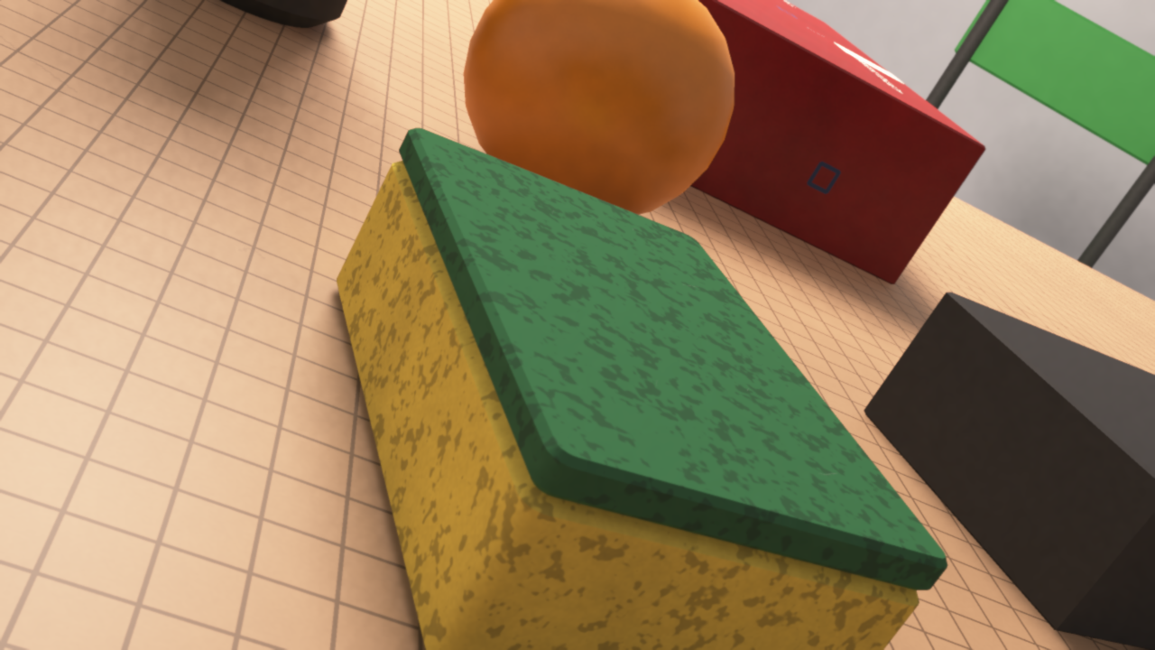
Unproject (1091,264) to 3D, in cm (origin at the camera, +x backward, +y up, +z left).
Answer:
(-212.8, 10.7, -90.3)

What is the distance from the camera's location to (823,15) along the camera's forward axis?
2914mm

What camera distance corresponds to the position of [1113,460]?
0.848ft

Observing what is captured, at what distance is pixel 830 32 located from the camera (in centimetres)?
60.2

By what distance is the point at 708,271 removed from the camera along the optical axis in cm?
23.2

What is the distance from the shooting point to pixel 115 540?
143 millimetres

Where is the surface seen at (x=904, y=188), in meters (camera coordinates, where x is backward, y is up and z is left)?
(-0.463, 0.052, -0.125)

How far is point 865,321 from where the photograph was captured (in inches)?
16.13

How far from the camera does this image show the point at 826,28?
61.4 cm

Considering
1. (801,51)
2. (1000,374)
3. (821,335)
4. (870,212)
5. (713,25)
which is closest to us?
(1000,374)

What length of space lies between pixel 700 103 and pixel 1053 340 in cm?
11.3

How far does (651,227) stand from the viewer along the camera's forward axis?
9.41 inches

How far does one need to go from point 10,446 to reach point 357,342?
0.068 meters

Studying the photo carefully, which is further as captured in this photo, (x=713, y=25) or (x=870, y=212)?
(x=870, y=212)

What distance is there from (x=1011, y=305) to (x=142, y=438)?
48.9 centimetres

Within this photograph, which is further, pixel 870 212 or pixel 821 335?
pixel 870 212

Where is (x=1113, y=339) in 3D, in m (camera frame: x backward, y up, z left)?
(-0.636, -0.008, -0.281)

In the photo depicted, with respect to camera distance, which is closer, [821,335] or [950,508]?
[950,508]

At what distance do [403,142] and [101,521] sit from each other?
0.096 metres

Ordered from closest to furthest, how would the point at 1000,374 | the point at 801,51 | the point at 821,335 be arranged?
1. the point at 1000,374
2. the point at 821,335
3. the point at 801,51

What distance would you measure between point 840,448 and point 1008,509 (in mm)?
112

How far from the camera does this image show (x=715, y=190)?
0.455 meters

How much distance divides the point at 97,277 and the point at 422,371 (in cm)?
5.7
